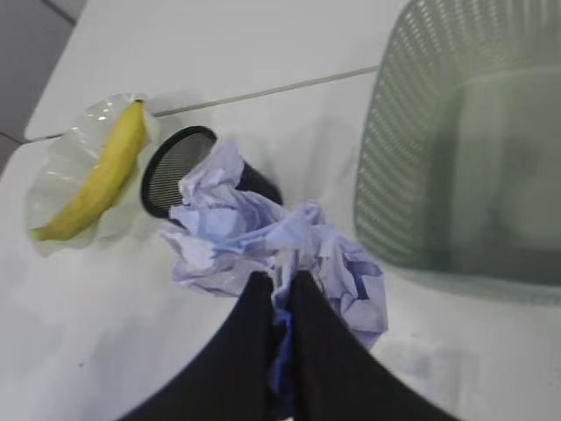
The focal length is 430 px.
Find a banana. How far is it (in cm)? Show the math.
Location: (101, 175)
Endpoints: (54, 239), (145, 121)
Apparent size = √((145 - 54)² + (239 - 121)²) = 149 px
Actual size ≈ 17.3 cm
Distance = focal length · actual size / apparent size = 430 · 17.3 / 149 = 49.9 cm
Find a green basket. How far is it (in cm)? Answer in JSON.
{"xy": [456, 158], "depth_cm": 33.3}
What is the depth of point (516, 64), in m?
0.336
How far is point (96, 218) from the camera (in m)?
0.540
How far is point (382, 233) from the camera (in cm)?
27.8
